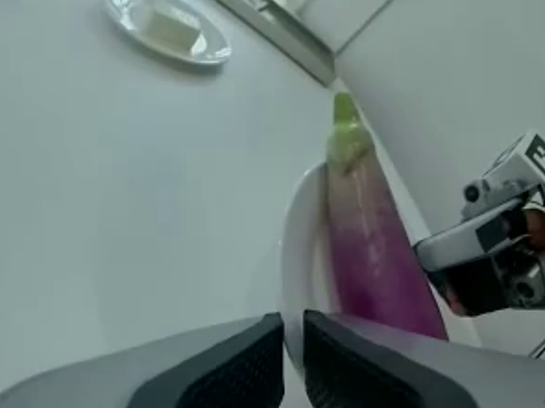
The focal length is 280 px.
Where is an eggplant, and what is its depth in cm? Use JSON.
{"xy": [383, 281], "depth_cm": 12.8}
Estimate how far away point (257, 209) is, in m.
0.218
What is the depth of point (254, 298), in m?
0.168
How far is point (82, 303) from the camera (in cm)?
10.5
